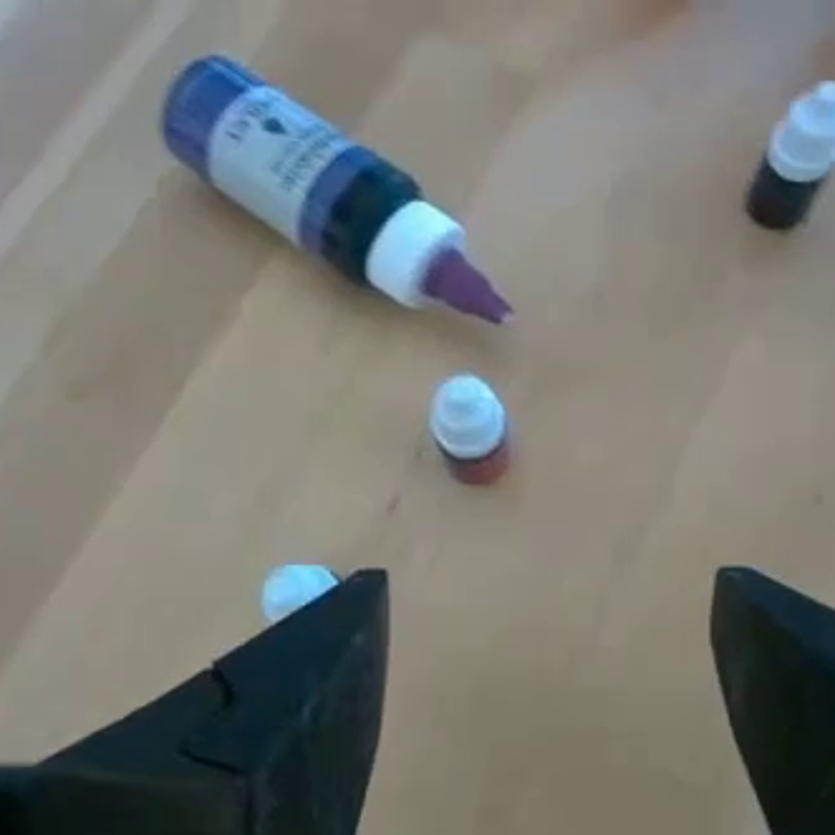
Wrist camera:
After the wrist spins the camera half a turn around its viewing axis, where would the long purple bottle @ [303, 177] be relative to the small white-capped bottle @ [465, 407]: right or left?
A. left B. right
Answer: B.
Would the small white-capped bottle @ [465, 407] have to shift left in the image to move horizontally toward the long purple bottle @ [303, 177]?
A. yes B. no
Answer: A.
